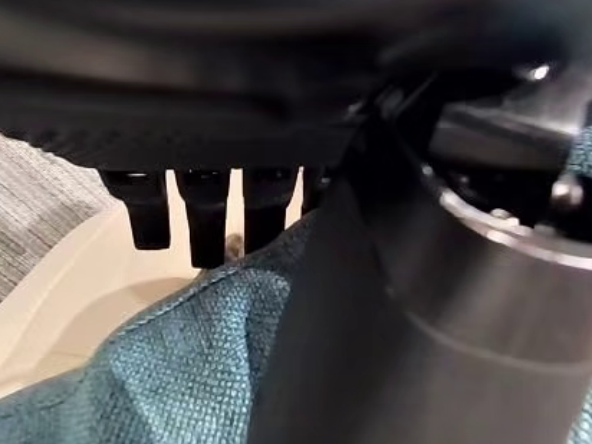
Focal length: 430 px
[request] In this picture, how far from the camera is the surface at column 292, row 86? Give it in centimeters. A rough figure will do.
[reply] 6 cm
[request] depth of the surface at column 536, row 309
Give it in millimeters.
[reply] 65 mm
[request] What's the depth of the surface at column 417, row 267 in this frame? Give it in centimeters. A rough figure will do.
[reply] 7 cm
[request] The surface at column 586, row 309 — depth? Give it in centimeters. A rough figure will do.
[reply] 7 cm
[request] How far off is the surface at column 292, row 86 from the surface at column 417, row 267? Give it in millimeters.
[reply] 33 mm
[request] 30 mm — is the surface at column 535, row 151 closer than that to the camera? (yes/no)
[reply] no
